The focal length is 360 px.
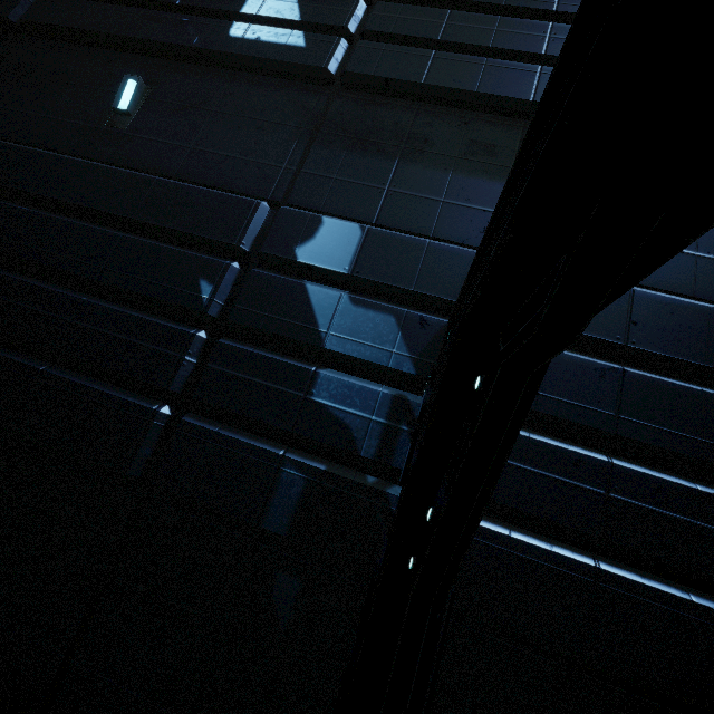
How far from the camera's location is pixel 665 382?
353 centimetres

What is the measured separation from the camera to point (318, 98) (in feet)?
17.6

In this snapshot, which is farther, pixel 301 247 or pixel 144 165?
pixel 144 165

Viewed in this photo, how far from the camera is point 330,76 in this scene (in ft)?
17.5

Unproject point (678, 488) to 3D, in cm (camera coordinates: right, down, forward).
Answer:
(292, 119, 324)

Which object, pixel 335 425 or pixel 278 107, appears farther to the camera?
pixel 278 107

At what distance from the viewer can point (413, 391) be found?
3902 millimetres

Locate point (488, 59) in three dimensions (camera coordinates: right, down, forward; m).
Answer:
(1.87, -4.23, 5.08)

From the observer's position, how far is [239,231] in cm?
446

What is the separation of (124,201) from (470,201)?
4.56m

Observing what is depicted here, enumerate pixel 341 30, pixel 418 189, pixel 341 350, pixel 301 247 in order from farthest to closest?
pixel 341 30 > pixel 418 189 > pixel 301 247 > pixel 341 350

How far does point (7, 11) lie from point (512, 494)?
1100 cm

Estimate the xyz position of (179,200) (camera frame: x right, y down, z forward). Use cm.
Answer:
(-234, -206, 469)

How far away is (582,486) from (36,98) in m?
9.47

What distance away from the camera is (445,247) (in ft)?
13.7

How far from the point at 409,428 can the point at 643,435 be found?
7.22 feet

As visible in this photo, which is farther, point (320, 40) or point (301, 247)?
point (320, 40)

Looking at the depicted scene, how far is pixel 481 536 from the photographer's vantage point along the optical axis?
3232mm

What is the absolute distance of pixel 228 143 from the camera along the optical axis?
17.2 feet

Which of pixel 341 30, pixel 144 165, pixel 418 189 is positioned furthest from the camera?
pixel 341 30

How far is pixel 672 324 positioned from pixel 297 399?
398 centimetres

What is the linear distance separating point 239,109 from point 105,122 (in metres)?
2.12

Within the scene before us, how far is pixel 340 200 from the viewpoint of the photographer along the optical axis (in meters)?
4.77
